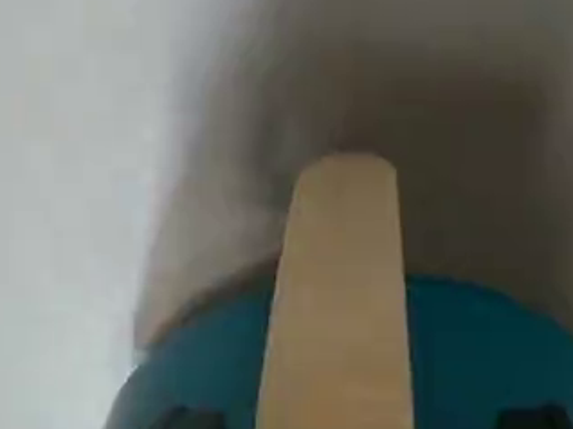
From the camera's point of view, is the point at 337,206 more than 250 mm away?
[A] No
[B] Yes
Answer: [A]
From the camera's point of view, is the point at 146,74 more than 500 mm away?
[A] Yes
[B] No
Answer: [B]
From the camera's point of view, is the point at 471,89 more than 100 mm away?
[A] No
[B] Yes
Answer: [B]
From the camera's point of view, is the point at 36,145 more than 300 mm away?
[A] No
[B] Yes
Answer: [A]
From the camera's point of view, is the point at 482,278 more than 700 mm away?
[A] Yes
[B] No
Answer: [B]
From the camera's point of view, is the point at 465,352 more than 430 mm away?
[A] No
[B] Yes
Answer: [A]
